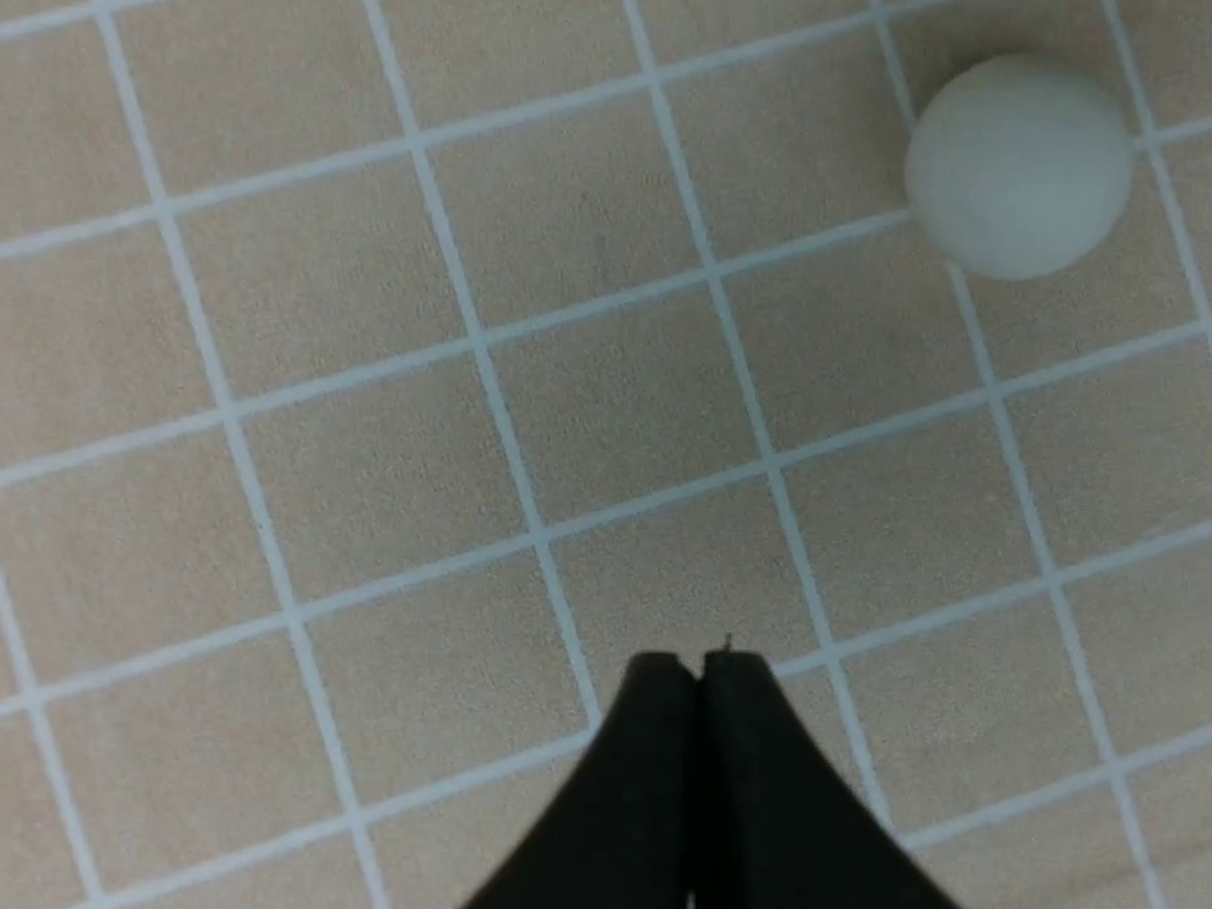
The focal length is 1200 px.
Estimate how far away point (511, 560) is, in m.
0.23
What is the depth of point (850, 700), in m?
0.23
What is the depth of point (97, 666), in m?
0.22
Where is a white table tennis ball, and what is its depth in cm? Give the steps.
Location: (1022, 141)
Edges: (948, 253), (1092, 80)
Apparent size = sqrt((1092 - 948)**2 + (253 - 80)**2) = 225 px
Physical size ~ 3.8 cm
Distance = focal length * physical size / apparent size = 1200 * 3.8 / 225 = 20.3 cm
